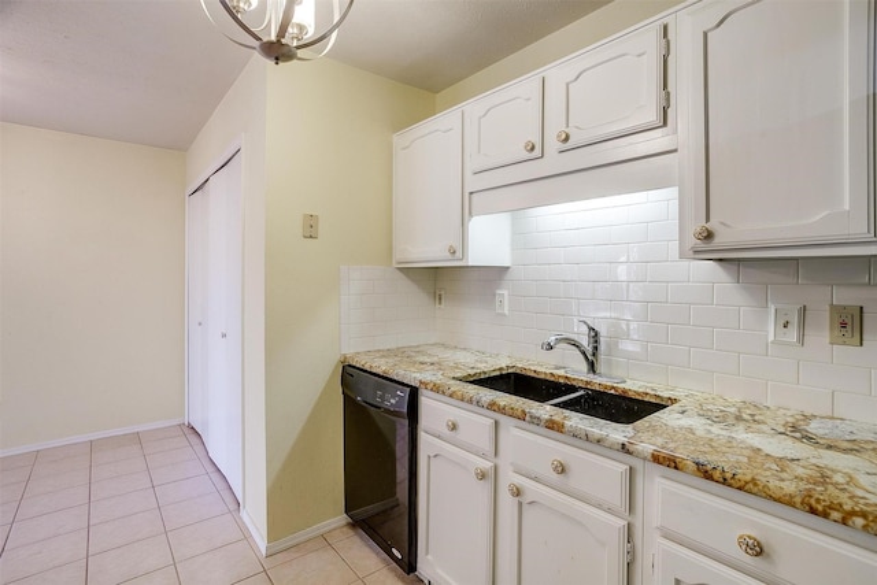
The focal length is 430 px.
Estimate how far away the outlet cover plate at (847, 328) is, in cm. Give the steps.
Edge pixels: (845, 304), (845, 346)
Actual size ≈ 11.3 cm
Size in pixels = 346 - 304 = 42 px
Depth = focal length · actual size / size in pixels = 430 · 11.3 / 42 = 115.7 cm
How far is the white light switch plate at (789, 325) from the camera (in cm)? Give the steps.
Edge pixels: (787, 304), (787, 344)
Actual size ≈ 11.7 cm
Size in pixels = 344 - 304 = 40 px
Depth = focal length · actual size / size in pixels = 430 · 11.7 / 40 = 125.8 cm
